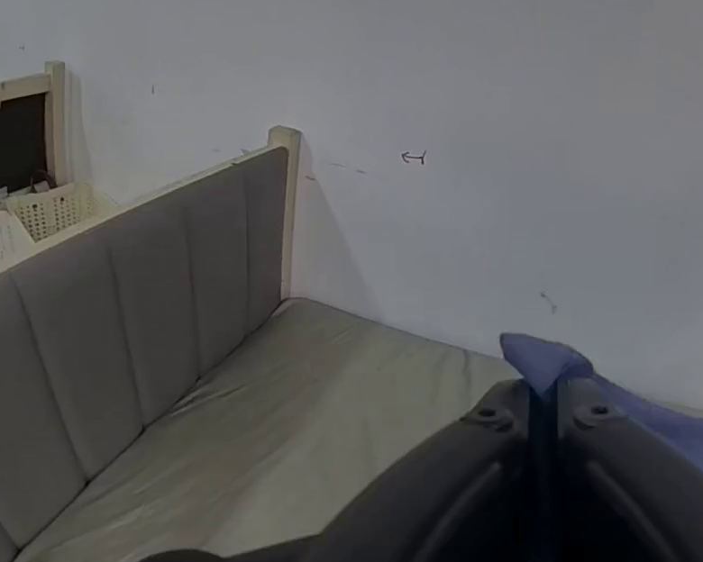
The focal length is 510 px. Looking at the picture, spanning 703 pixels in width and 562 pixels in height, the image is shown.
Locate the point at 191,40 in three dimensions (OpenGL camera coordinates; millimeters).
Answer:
(-406, 520, -1101)

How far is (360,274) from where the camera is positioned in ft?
3.776

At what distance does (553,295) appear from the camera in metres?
0.975

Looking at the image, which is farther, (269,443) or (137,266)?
(269,443)

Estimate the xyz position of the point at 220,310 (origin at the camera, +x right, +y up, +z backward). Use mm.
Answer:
(-248, -60, -973)

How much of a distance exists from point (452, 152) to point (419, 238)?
0.647 ft

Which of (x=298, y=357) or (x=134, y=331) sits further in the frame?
(x=298, y=357)

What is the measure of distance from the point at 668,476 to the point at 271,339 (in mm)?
1055

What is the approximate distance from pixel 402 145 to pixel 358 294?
14.32 inches

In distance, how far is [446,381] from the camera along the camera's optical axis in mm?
1016

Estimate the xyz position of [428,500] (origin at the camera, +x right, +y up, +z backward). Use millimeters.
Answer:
(10, -34, -76)

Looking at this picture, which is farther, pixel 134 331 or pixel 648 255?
pixel 648 255

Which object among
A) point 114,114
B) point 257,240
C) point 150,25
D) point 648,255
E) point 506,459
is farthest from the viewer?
point 114,114

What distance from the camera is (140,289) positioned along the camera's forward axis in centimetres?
75.5

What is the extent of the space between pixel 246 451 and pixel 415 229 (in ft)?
1.766

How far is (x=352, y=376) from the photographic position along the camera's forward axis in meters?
1.017

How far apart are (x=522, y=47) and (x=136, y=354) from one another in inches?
32.14

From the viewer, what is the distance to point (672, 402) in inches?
38.08

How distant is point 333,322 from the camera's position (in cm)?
116.4

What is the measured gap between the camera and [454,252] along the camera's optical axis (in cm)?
102.7

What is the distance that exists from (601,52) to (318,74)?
558 mm

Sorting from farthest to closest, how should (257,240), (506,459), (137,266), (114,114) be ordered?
(114,114)
(257,240)
(137,266)
(506,459)

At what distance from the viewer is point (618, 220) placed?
2.780 ft
